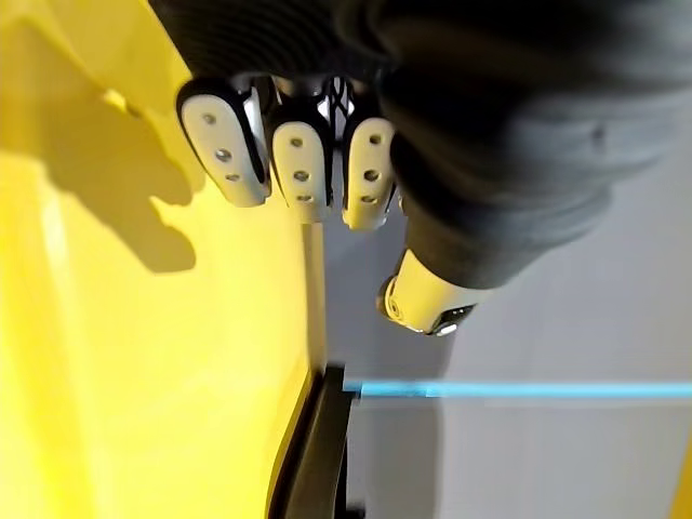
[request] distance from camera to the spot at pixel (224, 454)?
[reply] Approximately 18.4 centimeters.
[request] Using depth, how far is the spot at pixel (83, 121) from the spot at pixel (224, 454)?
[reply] Approximately 17.4 centimeters.
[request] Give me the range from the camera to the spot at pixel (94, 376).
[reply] Approximately 12.3 centimeters.
